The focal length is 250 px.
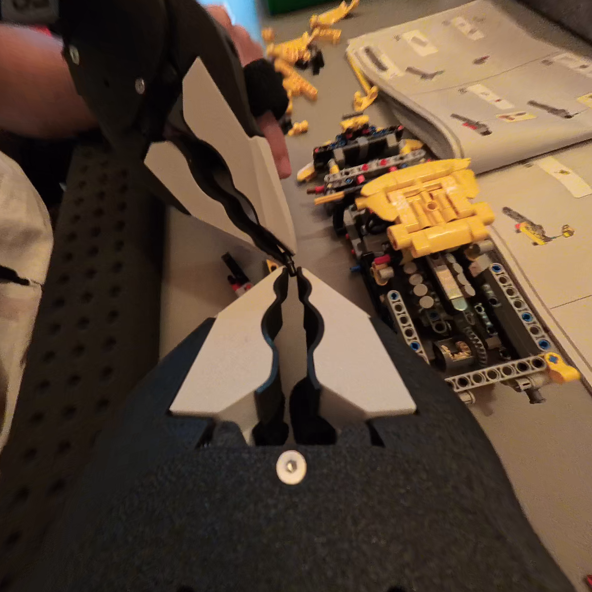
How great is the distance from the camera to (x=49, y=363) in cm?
18.3

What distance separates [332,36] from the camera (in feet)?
1.069

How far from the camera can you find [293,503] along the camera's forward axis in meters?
0.045

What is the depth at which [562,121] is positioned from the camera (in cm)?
22.1

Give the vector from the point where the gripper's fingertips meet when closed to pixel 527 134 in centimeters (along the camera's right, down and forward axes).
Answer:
(19.9, -12.3, 6.1)

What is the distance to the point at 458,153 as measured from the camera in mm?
208

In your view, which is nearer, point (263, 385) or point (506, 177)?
point (263, 385)

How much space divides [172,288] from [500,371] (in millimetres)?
241

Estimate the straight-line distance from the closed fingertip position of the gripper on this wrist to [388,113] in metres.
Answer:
0.244

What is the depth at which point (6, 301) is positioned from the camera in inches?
7.97

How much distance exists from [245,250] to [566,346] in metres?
0.249

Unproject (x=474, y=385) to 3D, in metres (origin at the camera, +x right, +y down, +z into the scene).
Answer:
(0.095, 0.047, 0.132)

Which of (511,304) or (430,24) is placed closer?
(511,304)

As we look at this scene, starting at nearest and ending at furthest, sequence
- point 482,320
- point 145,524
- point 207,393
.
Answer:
point 145,524, point 207,393, point 482,320

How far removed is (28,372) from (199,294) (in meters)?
0.130

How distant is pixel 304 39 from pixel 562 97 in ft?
0.975

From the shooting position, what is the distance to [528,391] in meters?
0.139

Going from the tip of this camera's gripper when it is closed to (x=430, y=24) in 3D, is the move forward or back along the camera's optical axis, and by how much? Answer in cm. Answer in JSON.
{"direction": "forward", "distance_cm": 16.6}

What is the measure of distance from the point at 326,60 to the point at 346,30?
71 millimetres

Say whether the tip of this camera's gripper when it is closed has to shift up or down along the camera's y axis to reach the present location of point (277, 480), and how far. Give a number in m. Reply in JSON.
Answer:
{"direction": "down", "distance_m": 0.051}

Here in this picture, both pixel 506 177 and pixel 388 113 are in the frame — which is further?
pixel 388 113

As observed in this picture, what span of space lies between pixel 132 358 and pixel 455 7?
0.561 m

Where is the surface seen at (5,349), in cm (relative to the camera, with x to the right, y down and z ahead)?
(-23.3, 4.3, 19.9)

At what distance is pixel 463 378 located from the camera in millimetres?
135

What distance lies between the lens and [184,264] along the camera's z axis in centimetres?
22.8

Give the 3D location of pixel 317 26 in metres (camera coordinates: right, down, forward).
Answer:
(0.029, -0.368, 0.339)

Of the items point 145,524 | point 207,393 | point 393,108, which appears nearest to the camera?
point 145,524
